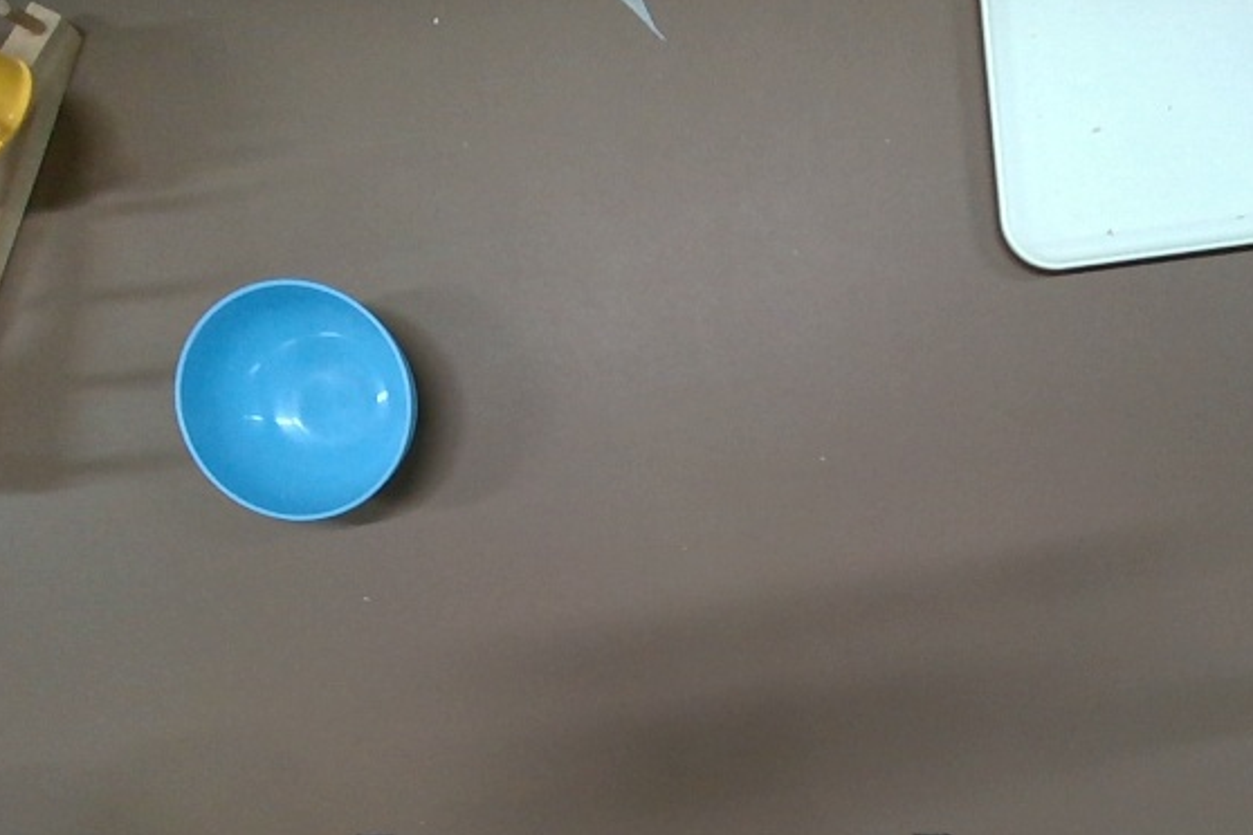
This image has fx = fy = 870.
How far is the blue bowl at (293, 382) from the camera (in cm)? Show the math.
True size ≈ 13.5 cm
Edges: (295, 281), (295, 519)
Size in the image = 519 - 281 = 238 px
Depth = focal length × true size / size in the image = 870 × 13.5 / 238 = 49.3 cm
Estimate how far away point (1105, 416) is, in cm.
53.4
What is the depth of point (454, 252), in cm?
52.7
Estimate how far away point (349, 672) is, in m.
0.561
